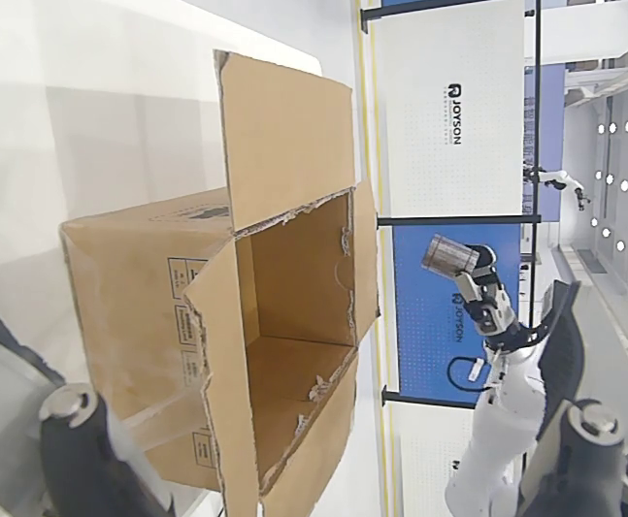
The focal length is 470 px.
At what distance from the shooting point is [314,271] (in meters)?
0.645

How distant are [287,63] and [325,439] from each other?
57.3 centimetres

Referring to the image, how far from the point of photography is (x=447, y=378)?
361.5 cm

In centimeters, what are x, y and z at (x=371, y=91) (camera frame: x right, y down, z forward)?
(40.5, -117.9, 328.5)

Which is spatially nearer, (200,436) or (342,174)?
(200,436)

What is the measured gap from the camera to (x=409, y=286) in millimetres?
3560

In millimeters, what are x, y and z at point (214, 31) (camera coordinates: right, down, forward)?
(-121, -275, 573)

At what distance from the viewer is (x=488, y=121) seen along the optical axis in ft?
9.857

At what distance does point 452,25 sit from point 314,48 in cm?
107.6

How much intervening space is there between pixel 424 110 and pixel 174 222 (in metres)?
3.072

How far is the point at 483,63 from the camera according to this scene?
9.637 ft

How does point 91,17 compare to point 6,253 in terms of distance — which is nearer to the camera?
point 6,253

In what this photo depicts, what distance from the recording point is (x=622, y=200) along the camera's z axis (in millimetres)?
6690

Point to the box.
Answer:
(218, 321)

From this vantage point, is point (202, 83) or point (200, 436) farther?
point (202, 83)

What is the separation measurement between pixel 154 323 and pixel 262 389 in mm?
214

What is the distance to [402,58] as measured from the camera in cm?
315.3

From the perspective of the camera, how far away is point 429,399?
3729 mm
